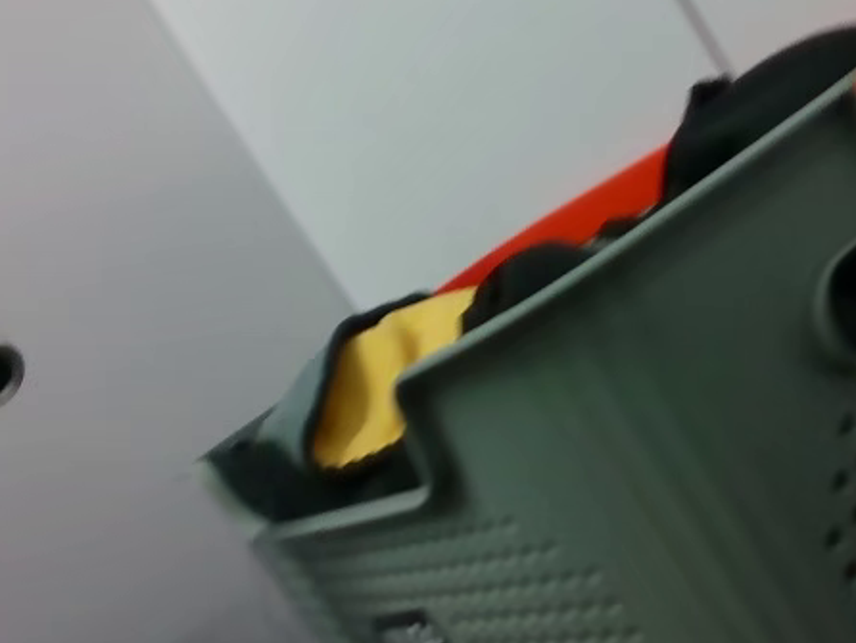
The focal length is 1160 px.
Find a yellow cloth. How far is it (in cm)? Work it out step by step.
Pixel: (359, 419)
Edges: (328, 467), (424, 300)
Span in the image = √((424 − 328)² + (467 − 300)²) = 193 px
Actual span ≈ 7.9 cm
Distance = focal length × actual span / span in the image = 1160 × 7.9 / 193 = 47.5 cm
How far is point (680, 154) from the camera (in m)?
0.39
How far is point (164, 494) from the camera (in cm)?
75.9
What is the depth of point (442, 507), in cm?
35.3
